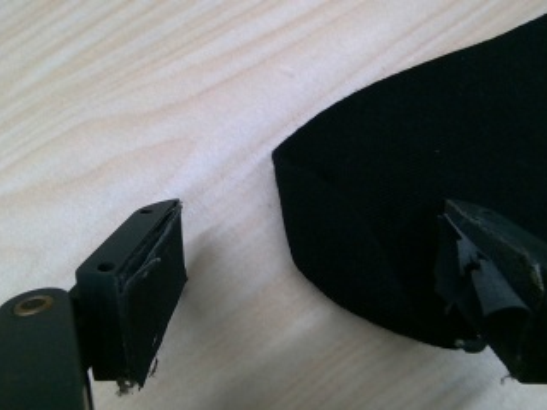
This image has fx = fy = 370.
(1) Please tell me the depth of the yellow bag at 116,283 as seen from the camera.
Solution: No yellow bag in view, so I can't say.
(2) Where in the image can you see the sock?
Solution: 464,163
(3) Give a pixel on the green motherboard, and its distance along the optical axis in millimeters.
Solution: The camera can't see the green motherboard from here.
